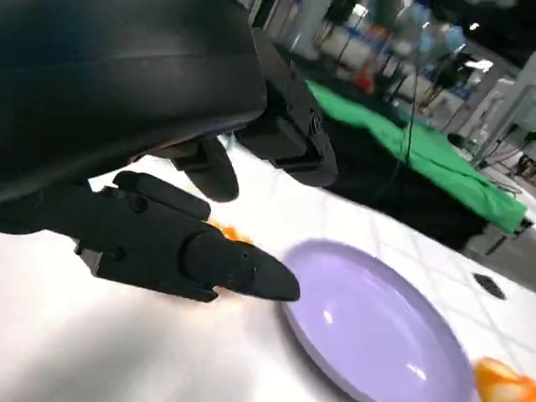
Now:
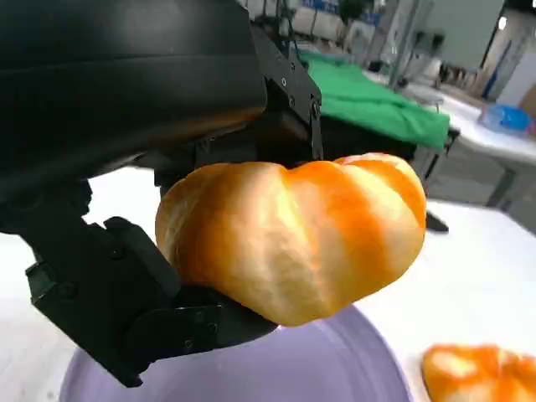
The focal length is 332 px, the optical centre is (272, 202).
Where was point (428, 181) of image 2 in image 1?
[489, 257]
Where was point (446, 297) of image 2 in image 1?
[493, 342]
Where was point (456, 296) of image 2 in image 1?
[500, 344]
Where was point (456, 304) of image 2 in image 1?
[500, 350]
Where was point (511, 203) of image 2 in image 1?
out of view
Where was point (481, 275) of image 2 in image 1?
[524, 340]
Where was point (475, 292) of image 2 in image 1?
[517, 349]
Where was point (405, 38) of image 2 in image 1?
[501, 125]
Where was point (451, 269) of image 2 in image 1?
[500, 326]
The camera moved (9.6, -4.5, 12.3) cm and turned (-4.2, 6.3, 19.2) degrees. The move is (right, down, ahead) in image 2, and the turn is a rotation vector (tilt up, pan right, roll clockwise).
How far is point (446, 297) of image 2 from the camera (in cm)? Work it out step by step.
Match in image 1: (493, 342)
Lens distortion: small
With the camera's turn undone = (493, 342) rotated by (4.2, -6.3, -19.2) degrees = (467, 239)
Shift in y = 239 - 297 = -58 px
Pixels from centre = 239 - 202 = 37 px
Depth = (focal length * move down - pixels from centre * move ahead) / shift = (332 * (-4.5) - 37 * 12.3) / (-58) = (-1494 - 455.1) / (-58) = -1949.1 / (-58) = 33.6 cm
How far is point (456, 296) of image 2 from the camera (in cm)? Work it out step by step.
Match in image 1: (500, 344)
Lens distortion: small
With the camera's turn undone = (500, 344) rotated by (4.2, -6.3, -19.2) degrees = (473, 239)
Shift in y = 239 - 296 = -57 px
Pixels from centre = 239 - 202 = 37 px
Depth = (focal length * move down - pixels from centre * move ahead) / shift = (332 * (-4.5) - 37 * 12.3) / (-57) = (-1494 - 455.1) / (-57) = -1949.1 / (-57) = 34.2 cm
